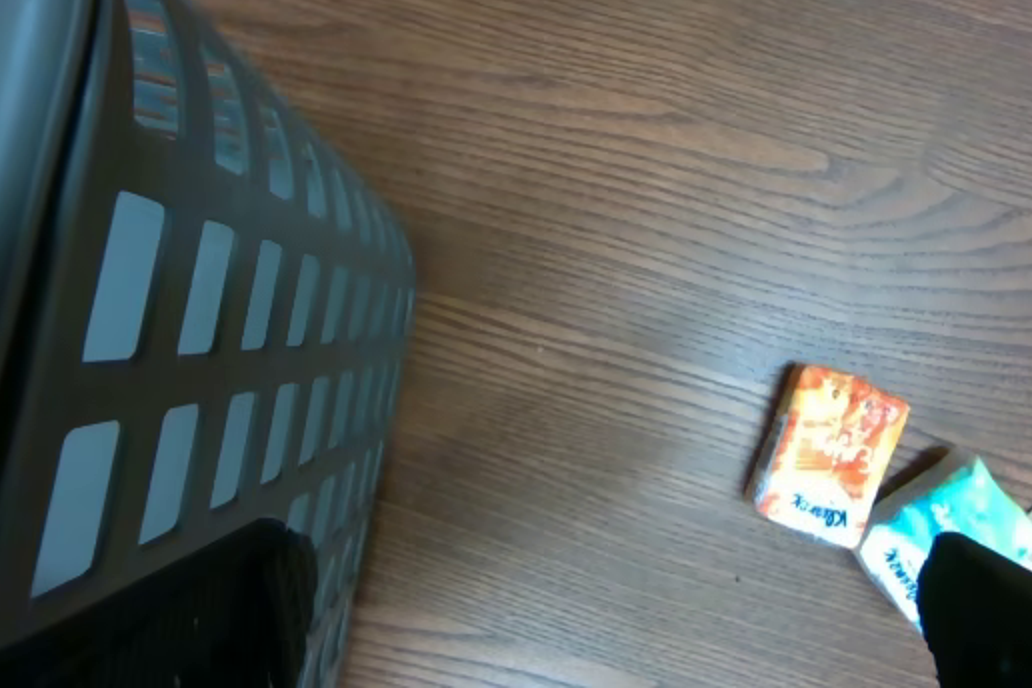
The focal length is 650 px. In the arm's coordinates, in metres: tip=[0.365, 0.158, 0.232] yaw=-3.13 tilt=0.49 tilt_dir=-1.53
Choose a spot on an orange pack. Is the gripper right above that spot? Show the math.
Orange pack: pixel (841, 419)
Going straight down, the gripper lands at: (615, 413)
Gap right in the picture ≈ 0.106 m
Gap up in the picture ≈ 0.001 m
Picture right, in the arm's axes = (cos(yaw), sin(yaw)) = (cos(-3.13), sin(-3.13)) = (-1.000, -0.012)
Picture up, in the arm's axes = (-sin(yaw), cos(yaw)) = (0.012, -1.000)
Move = gap right · picture right + gap up · picture up = 0.106 · (-1.000, -0.012) + 0.001 · (0.012, -1.000) = (-0.106, -0.002) m
Target = tip + move = (0.365, 0.158) + (-0.106, -0.002) = (0.259, 0.156) m
Length of the move = √((-0.106)² + (-0.002)²) = 0.106 m
Lined up (within 0.02 m)? 0.106 ≥ 0.02, so no
